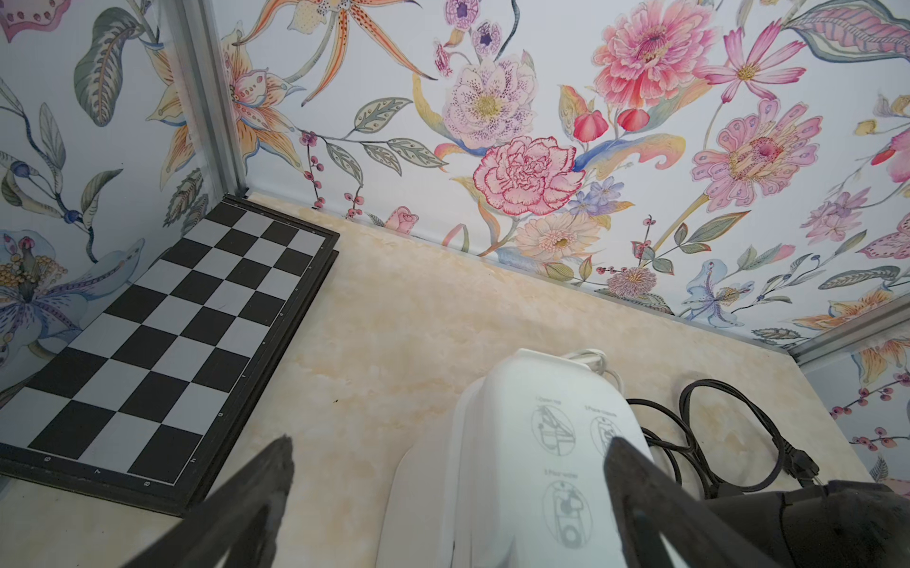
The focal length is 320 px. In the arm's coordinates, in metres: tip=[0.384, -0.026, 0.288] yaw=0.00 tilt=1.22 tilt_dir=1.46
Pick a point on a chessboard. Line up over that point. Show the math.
Chessboard: pixel (121, 424)
Where the gripper would land: (359, 543)
Error right in the picture ≈ -0.208 m
Error up in the picture ≈ 0.065 m
Picture right, in the arm's axes = (cos(yaw), sin(yaw)) = (cos(0.00), sin(0.00)) = (1.000, 0.000)
Picture up, in the arm's axes = (-sin(yaw), cos(yaw)) = (0.000, 1.000)
Move = error right × picture right + error up × picture up = -0.208 × (1.000, 0.000) + 0.065 × (0.000, 1.000) = (-0.208, 0.065) m
Target = tip + move = (0.384, -0.026) + (-0.208, 0.065) = (0.176, 0.039) m
Length of the move = √((-0.208)² + 0.065²) = 0.218 m
Lined up before moving (within 0.02 m)? 0.218 ≥ 0.02, so no
